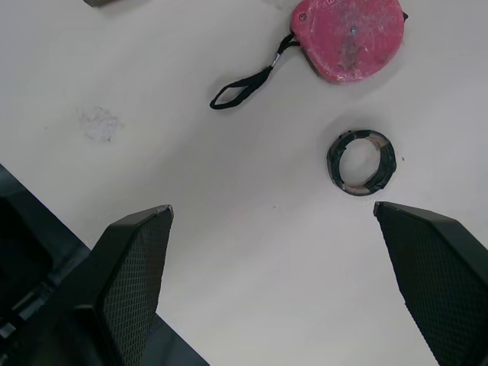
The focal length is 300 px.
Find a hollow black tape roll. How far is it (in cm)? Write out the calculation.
Location: (386, 168)
Edge pixels: (327, 166), (395, 159)
Span in pixels = sqrt((395 - 327)^2 + (166 - 159)^2) = 68 px
Actual span: about 4.3 cm
Distance = focal length * actual span / span in pixels = 300 * 4.3 / 68 = 19.0 cm
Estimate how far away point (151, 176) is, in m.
0.21
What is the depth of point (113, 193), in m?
0.21
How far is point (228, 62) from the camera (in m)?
0.19
